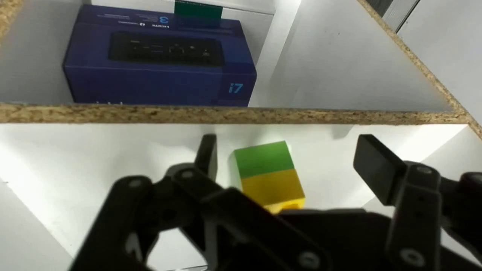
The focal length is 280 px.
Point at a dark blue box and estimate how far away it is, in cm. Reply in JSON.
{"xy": [162, 75], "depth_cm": 25.7}
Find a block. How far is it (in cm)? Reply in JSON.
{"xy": [268, 169], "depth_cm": 15.9}
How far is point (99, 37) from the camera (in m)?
0.261
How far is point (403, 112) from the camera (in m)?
0.177
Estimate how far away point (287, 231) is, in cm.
7.4
